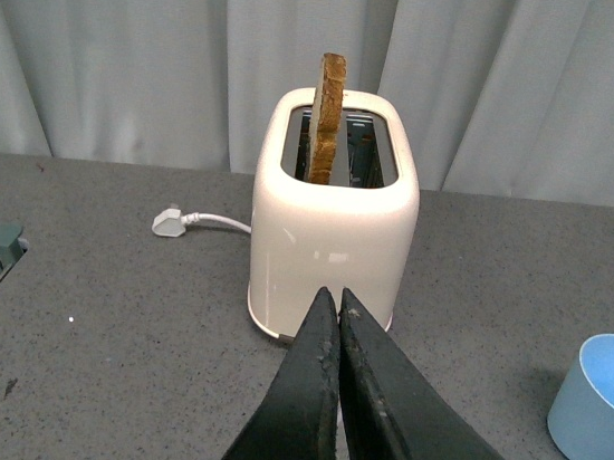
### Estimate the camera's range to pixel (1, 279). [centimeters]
46.7 centimeters

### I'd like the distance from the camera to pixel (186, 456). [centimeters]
32.1 centimeters

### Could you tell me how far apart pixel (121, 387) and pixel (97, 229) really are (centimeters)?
22.8 centimeters

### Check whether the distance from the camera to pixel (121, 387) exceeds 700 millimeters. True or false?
False

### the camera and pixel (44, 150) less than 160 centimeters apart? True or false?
True

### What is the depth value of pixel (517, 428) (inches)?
14.4 inches

